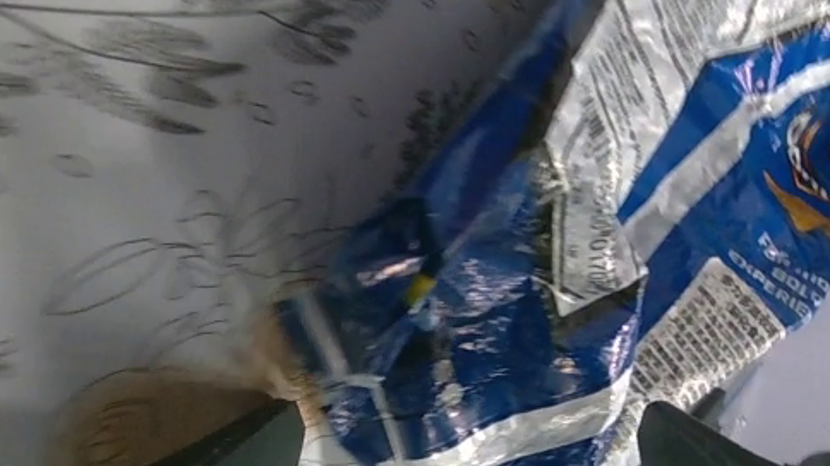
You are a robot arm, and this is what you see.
* **the blue packet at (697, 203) left or right of hand:** right
* **end effector advance needed to reach the blue packet:** 0.08 meters
